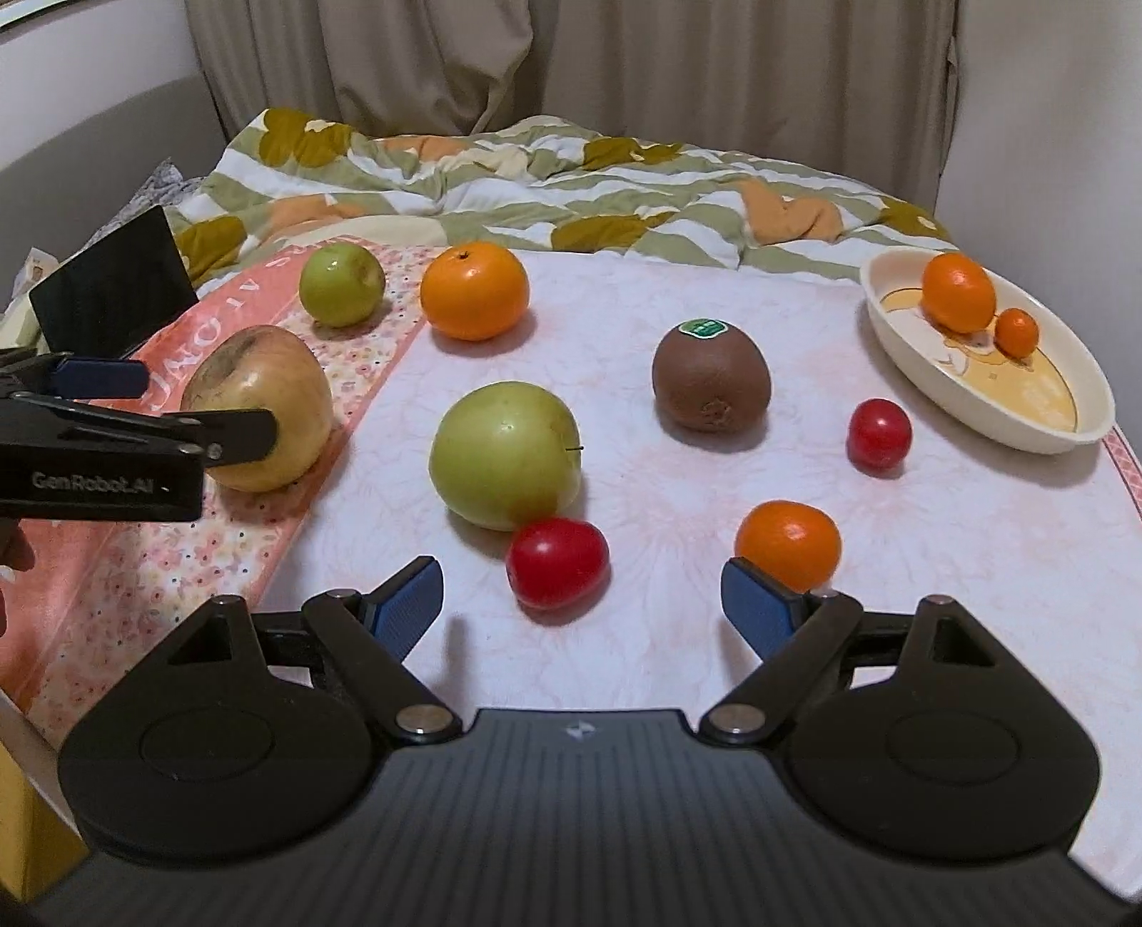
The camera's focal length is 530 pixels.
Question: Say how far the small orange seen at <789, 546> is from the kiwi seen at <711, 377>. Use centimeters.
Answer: roughly 8.1 centimeters

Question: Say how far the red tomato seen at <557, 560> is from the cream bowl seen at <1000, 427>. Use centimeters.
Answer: roughly 22.7 centimeters

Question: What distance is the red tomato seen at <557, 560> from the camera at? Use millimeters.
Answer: It's 167 millimeters away.

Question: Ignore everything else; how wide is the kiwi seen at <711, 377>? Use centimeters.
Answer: Somewhere near 5.2 centimeters.

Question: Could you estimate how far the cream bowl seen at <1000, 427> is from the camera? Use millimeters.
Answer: Its depth is about 207 millimeters.

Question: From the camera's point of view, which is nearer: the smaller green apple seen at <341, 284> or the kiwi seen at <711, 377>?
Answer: The kiwi, by the look of it.

